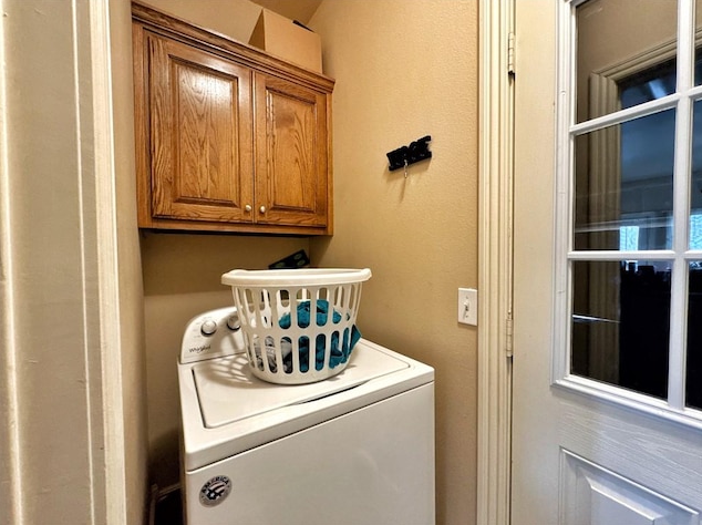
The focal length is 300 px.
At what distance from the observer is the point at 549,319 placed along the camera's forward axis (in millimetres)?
793

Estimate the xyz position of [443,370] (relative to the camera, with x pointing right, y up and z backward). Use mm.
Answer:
(322, -376, -1044)

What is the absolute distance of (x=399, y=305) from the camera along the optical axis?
1.20 meters

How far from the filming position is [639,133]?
2.21 feet

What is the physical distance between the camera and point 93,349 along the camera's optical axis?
31cm

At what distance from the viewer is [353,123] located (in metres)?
1.38

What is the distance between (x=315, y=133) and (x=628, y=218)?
1.23 m

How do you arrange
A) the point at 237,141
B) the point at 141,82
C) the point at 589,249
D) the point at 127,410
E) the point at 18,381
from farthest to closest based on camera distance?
the point at 237,141 > the point at 141,82 > the point at 589,249 > the point at 127,410 > the point at 18,381

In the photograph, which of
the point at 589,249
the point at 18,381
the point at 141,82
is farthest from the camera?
the point at 141,82

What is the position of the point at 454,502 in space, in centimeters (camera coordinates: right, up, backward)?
(35, -82, -102)

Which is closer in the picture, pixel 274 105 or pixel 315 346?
pixel 315 346

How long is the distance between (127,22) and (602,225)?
144 centimetres

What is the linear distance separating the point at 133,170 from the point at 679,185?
1379 millimetres

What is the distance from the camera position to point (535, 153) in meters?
0.81

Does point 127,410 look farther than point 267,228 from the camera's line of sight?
No

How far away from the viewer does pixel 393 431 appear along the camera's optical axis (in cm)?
82

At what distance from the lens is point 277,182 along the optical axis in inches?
52.6

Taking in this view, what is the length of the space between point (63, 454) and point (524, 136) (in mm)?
1075

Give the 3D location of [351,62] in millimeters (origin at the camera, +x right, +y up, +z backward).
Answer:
(3, 919, -1383)

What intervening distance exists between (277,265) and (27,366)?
4.52 feet

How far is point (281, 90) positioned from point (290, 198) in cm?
48

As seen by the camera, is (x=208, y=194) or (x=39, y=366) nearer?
(x=39, y=366)

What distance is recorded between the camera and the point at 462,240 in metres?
0.97
